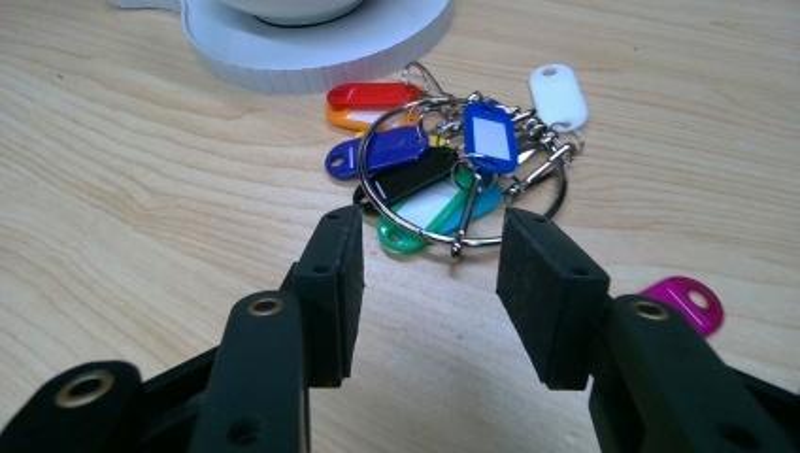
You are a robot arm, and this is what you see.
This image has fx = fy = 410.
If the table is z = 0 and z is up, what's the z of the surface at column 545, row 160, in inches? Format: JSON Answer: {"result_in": 0.0}
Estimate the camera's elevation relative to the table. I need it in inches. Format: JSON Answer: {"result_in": 5.5}
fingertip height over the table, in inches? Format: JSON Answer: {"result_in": 1.7}
